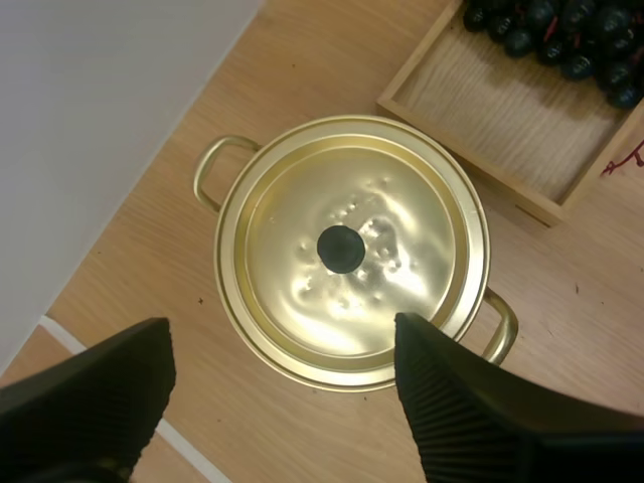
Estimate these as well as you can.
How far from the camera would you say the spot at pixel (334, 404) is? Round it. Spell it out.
Thirty-one centimetres.
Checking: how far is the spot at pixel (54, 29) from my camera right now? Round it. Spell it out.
Twenty-two centimetres.
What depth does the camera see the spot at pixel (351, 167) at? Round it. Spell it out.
Twenty-five centimetres.
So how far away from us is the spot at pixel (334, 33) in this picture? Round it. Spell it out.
Thirty-four centimetres.
